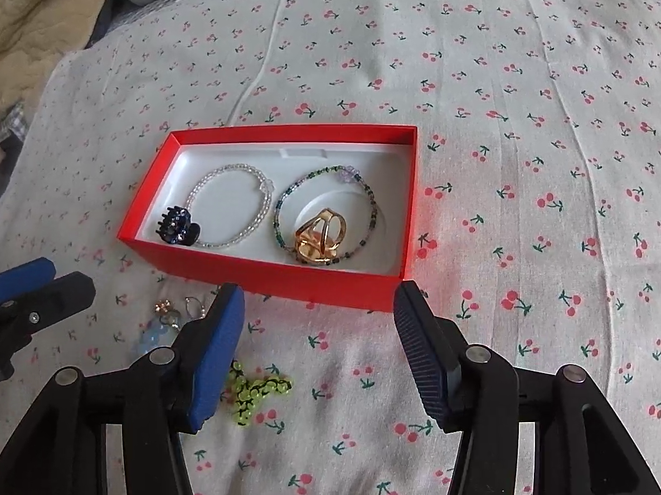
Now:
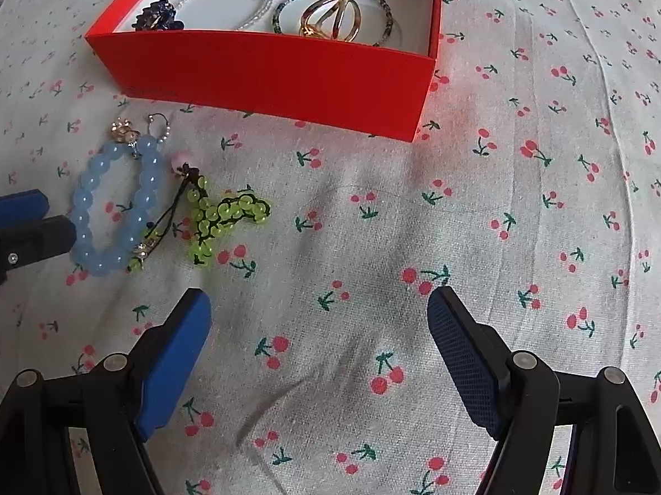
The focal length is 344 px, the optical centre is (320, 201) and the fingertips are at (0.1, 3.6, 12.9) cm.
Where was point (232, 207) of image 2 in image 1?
[262, 382]
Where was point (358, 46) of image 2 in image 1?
[342, 270]
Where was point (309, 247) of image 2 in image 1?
[323, 411]
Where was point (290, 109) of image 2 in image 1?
[299, 299]
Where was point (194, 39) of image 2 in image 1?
[212, 259]
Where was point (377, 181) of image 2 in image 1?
[373, 356]
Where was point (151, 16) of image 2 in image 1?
[170, 224]
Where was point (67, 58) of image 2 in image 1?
[102, 225]
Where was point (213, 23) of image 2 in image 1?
[224, 226]
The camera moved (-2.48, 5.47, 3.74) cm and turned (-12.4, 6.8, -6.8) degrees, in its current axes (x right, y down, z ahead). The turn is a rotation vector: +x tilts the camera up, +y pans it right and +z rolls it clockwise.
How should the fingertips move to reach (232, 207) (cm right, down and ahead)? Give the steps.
In image 1: (262, 382)
Lens distortion: too large to triangulate
Depth by eye ≈ 14.5 cm
Right of the camera = (x - centre x) × depth / focal length = (232 - 320) × 14.5 / 344 = -3.7 cm
Down from the camera = (y - centre y) × depth / focal length = (207 - 201) × 14.5 / 344 = 0.3 cm
From the fingertips = (right, down, depth) - fingertips = (-3.7, 0.3, 14.5) - (0.1, 3.6, 12.9) = (-3.8, -3.3, 1.6) cm
Between the fingers? no
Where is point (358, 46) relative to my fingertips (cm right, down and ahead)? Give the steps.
In image 1: (342, 270)
Lens distortion: too large to triangulate
Depth by eye ≈ 11.4 cm
Right of the camera ≈ 1.4 cm
Down from the camera ≈ -5.6 cm
From the fingertips = (right, down, depth) - fingertips = (1.4, -5.6, 11.4) - (0.1, 3.6, 12.9) = (1.3, -9.2, -1.5) cm
Between the fingers? no
